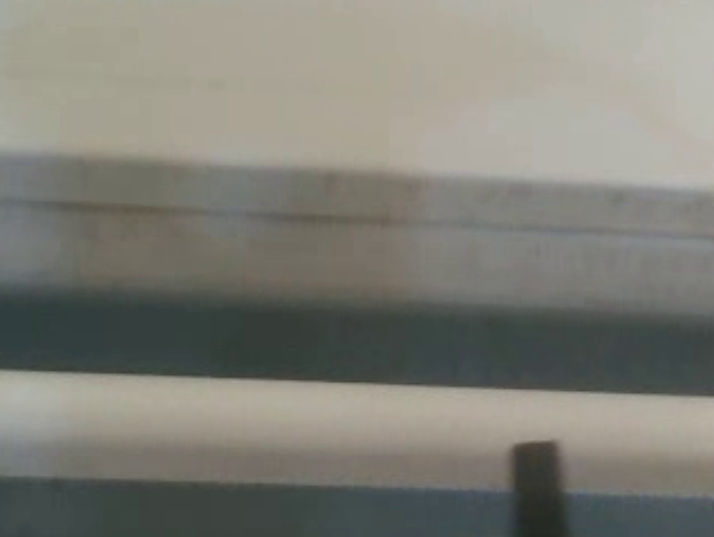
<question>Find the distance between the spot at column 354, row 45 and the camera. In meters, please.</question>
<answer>0.297 m</answer>
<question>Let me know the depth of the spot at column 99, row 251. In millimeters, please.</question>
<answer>303 mm</answer>
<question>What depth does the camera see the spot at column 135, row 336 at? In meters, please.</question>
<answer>0.335 m</answer>
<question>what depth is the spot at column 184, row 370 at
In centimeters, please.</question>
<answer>34.4 cm</answer>
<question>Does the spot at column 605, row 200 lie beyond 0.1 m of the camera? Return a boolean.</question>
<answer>True</answer>
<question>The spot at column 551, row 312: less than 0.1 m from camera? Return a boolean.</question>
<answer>False</answer>
